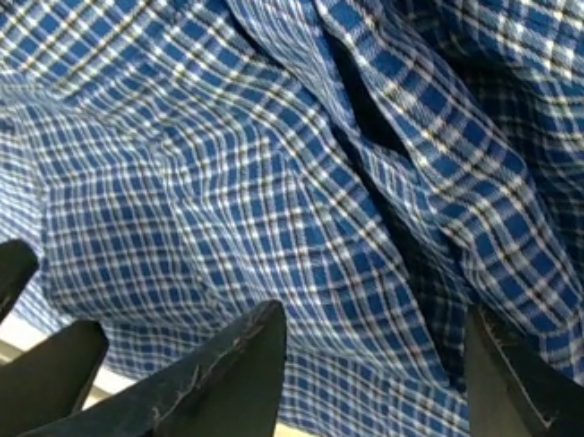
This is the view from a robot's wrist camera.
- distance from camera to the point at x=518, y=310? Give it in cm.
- 12.4 cm, roughly.
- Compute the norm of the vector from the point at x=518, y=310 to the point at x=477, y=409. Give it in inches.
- approx 0.8 in
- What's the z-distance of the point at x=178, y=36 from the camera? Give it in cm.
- About 15.1 cm from the camera.
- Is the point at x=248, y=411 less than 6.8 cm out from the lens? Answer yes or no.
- No
